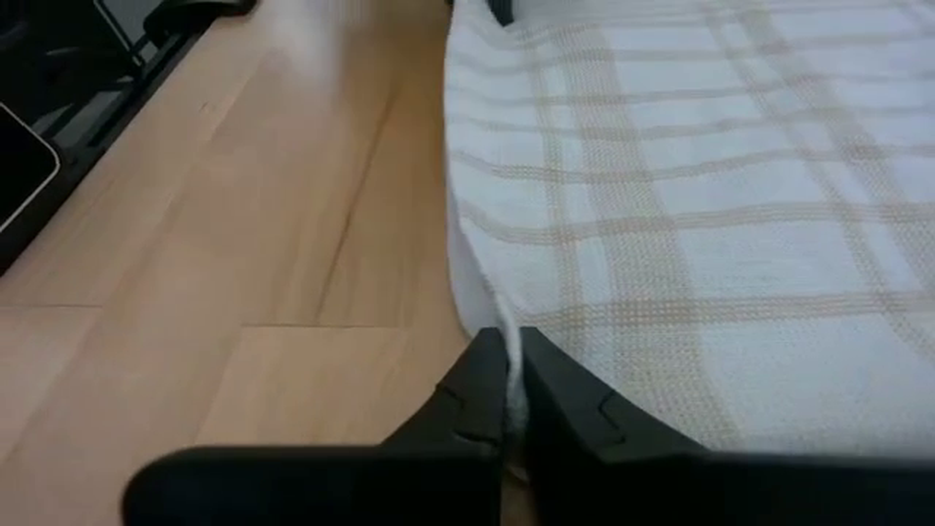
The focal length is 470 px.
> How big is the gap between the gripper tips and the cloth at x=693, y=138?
About 8.2cm from the cloth at x=693, y=138.
